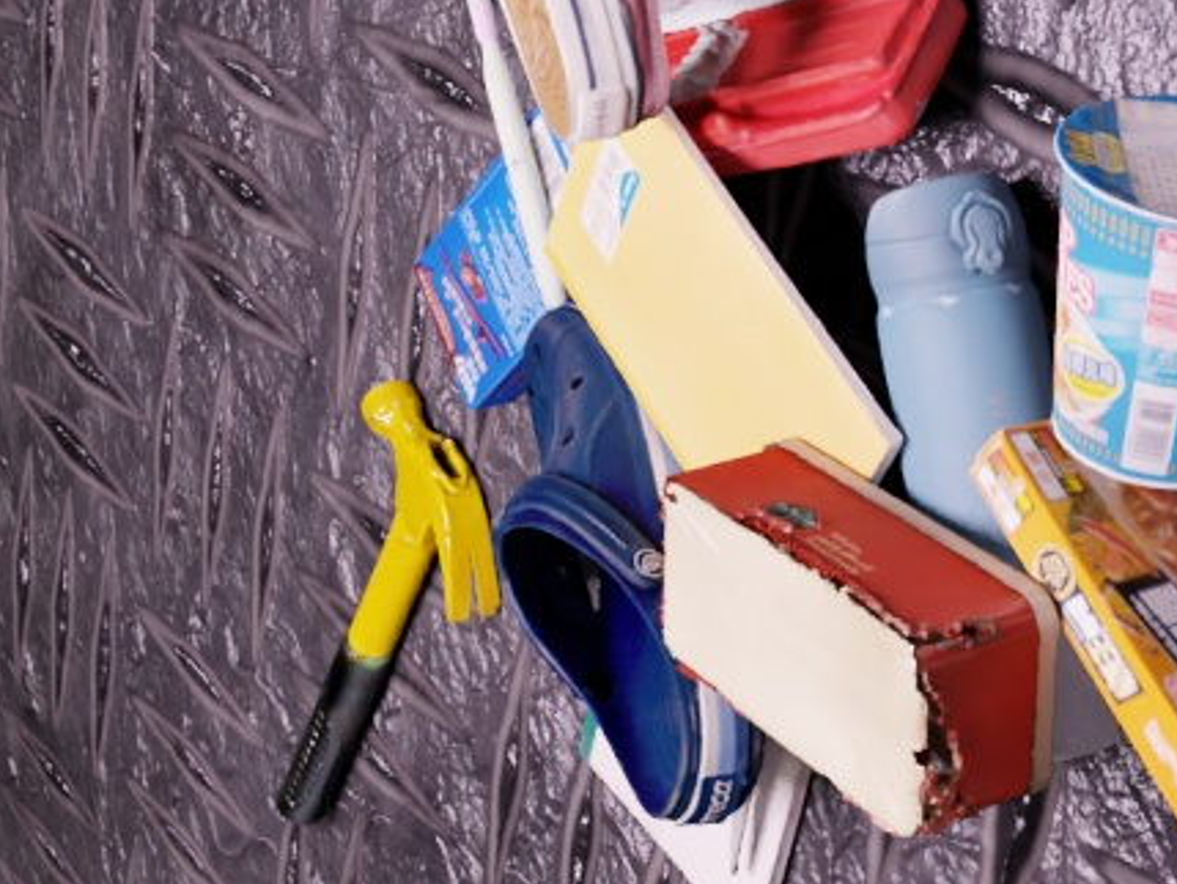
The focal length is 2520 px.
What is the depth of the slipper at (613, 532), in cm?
109.4
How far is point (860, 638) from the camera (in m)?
0.879
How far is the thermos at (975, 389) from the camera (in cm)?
94.5
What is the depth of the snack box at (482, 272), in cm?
121.0
